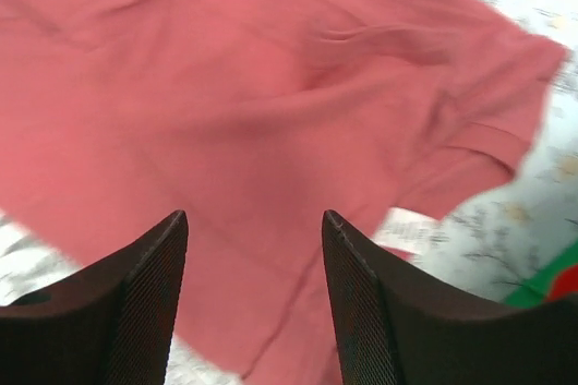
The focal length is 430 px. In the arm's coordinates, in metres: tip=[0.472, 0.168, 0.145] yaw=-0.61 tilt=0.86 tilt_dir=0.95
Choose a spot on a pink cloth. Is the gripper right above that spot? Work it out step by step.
Pink cloth: pixel (249, 64)
Going straight down, the gripper lands at: (254, 194)
Offset right in the image: about -0.004 m
Offset up in the image: about 0.080 m
Image right, in the arm's axes = (cos(yaw), sin(yaw)) = (cos(-0.61), sin(-0.61)) = (0.820, -0.573)
Image up, in the arm's axes = (-sin(yaw), cos(yaw)) = (0.573, 0.820)
Move = offset right * image right + offset up * image up = -0.004 * (0.820, -0.573) + 0.080 * (0.573, 0.820) = (0.043, 0.068) m
Target = tip + move = (0.472, 0.168) + (0.043, 0.068) = (0.515, 0.236) m
Length of the move = sqrt(0.043^2 + 0.068^2) = 0.080 m
Lined up (within 0.02 m)? 0.080 >= 0.02, so no
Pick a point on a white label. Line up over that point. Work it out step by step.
White label: pixel (406, 230)
Going straight down, the gripper lands at: (254, 194)
Offset right in the image: about 0.096 m
Offset up in the image: about -0.023 m
Image right, in the arm's axes = (cos(yaw), sin(yaw)) = (cos(-0.61), sin(-0.61)) = (0.820, -0.573)
Image up, in the arm's axes = (-sin(yaw), cos(yaw)) = (0.573, 0.820)
Move = offset right * image right + offset up * image up = 0.096 * (0.820, -0.573) + (-0.023) * (0.573, 0.820) = (0.066, -0.074) m
Target = tip + move = (0.472, 0.168) + (0.066, -0.074) = (0.538, 0.094) m
Length of the move = sqrt(0.066^2 + (-0.074)^2) = 0.099 m
Lined up before moving (within 0.02 m)? 0.099 >= 0.02, so no
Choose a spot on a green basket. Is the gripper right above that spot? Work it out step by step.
Green basket: pixel (534, 290)
Going straight down, the gripper lands at: (254, 194)
Offset right in the image: about 0.169 m
Offset up in the image: about -0.057 m
Image right, in the arm's axes = (cos(yaw), sin(yaw)) = (cos(-0.61), sin(-0.61)) = (0.820, -0.573)
Image up, in the arm's axes = (-sin(yaw), cos(yaw)) = (0.573, 0.820)
Move = offset right * image right + offset up * image up = 0.169 * (0.820, -0.573) + (-0.057) * (0.573, 0.820) = (0.106, -0.144) m
Target = tip + move = (0.472, 0.168) + (0.106, -0.144) = (0.578, 0.024) m
Length of the move = sqrt(0.106^2 + (-0.144)^2) = 0.179 m
Lined up (within 0.02 m)? 0.179 >= 0.02, so no
